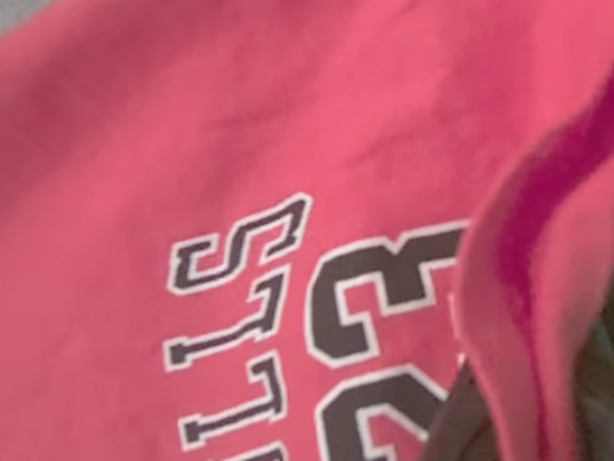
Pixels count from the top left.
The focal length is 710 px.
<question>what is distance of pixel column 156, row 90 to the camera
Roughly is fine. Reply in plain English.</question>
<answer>133 mm, roughly.</answer>
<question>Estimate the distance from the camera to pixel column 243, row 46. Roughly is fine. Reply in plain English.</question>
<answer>It's 125 mm away.</answer>
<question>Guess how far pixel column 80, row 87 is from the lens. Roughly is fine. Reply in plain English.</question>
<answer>139 mm from the camera.</answer>
